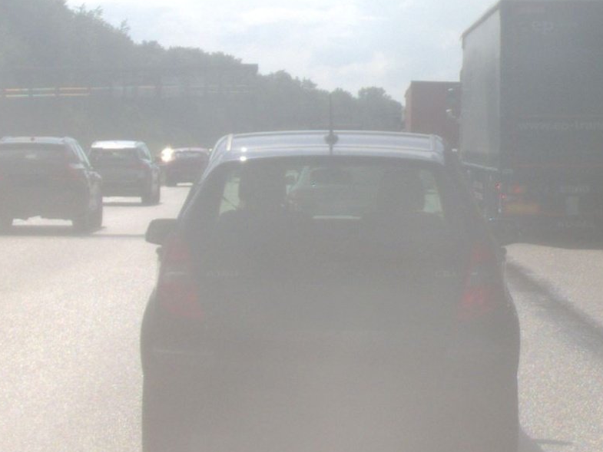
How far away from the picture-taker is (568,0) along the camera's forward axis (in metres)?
42.6

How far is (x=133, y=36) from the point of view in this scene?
50.9 meters

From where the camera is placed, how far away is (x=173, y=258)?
11.9 metres

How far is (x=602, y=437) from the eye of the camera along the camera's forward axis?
1367 centimetres

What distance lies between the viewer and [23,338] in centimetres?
2022

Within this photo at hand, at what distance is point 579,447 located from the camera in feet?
43.7

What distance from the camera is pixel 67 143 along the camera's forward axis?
147 feet
